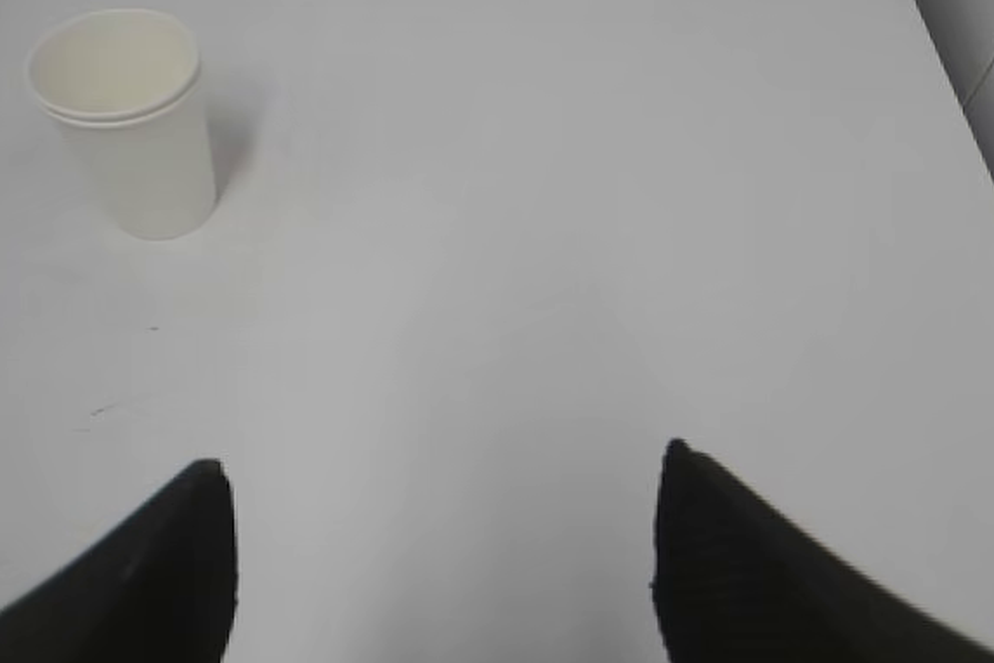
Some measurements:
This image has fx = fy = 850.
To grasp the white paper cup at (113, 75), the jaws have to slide left.
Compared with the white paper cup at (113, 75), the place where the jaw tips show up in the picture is lower.
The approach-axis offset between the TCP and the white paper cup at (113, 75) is 32 centimeters.
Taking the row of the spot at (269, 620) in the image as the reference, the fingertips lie above it.
